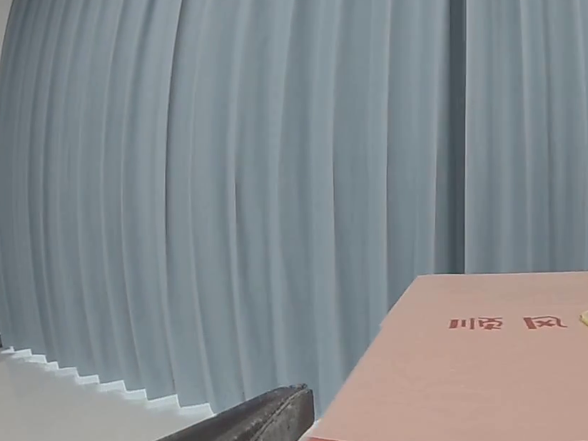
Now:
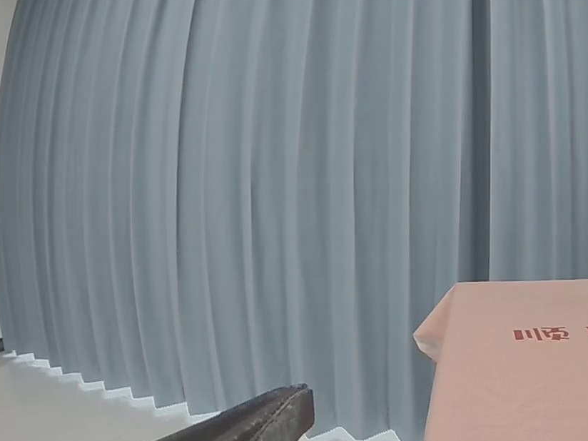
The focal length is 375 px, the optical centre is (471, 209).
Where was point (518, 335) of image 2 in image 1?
[453, 324]
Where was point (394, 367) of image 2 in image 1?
hidden
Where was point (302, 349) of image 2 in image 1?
[287, 341]
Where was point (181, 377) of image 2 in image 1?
[172, 370]
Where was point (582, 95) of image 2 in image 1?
[559, 91]
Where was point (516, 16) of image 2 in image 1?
[493, 13]
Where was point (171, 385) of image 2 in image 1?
[162, 378]
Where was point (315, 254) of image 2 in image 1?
[297, 248]
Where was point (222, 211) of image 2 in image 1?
[208, 207]
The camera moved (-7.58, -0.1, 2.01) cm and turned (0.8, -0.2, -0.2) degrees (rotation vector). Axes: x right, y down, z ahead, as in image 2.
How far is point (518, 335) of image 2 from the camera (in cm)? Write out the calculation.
Match in image 1: (453, 324)
Lens distortion: small
Corrected for the turn = (453, 324) rotated by (-0.8, 0.2, 0.2) degrees = (454, 330)
Parallax in x = 454 - 518 = -64 px
Pixels from centre = 454 - 471 = -17 px
Depth = (focal length * move right - pixels from centre * move ahead) / parallax = (375 * (-7.58) - (-17) * 2.01) / (-64) = (-2842.5 - (-34.17)) / (-64) = -2808.33 / (-64) = 43.9 cm
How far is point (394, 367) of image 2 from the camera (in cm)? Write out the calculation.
Match in image 1: hidden, so can't triangulate
Estimated depth ≈ 122.3 cm
